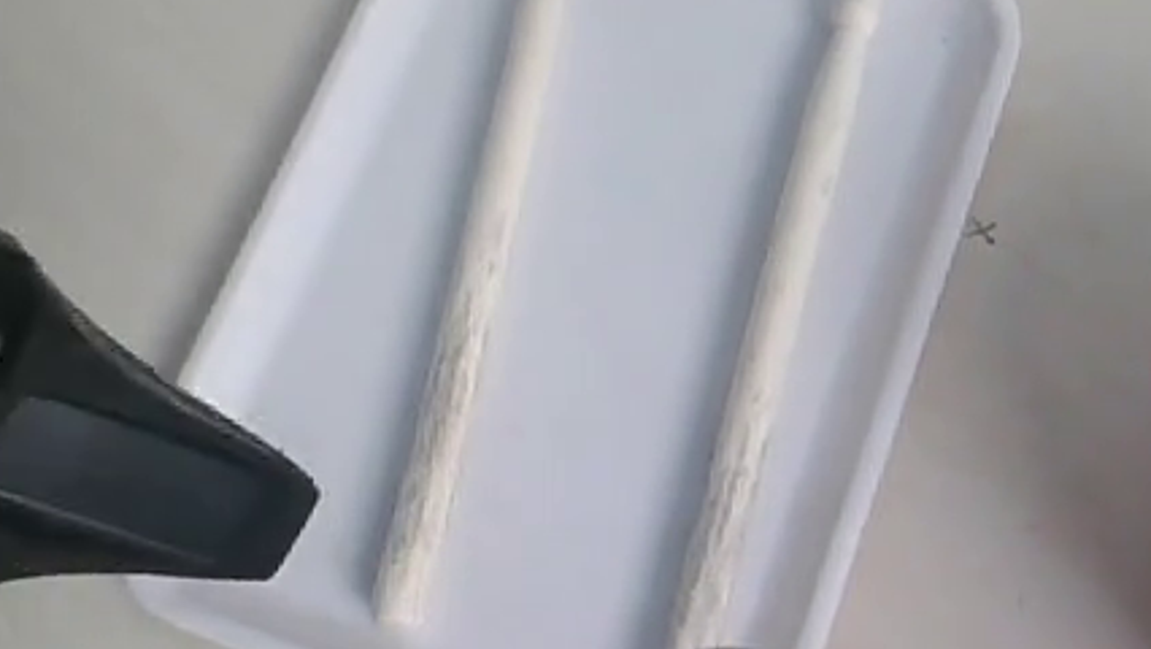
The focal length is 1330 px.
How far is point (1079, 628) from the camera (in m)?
0.345
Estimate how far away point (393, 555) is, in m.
0.373
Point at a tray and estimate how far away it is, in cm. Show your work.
Pixel: (649, 250)
Edge pixels: (263, 204), (897, 413)
Span in the image = sqrt((897 - 263)^2 + (413 - 204)^2) = 668 px
Physical span ≈ 20.1 cm
Distance from the camera = focal length * physical span / span in the image = 1330 * 20.1 / 668 = 40.0 cm
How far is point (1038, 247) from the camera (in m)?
0.381
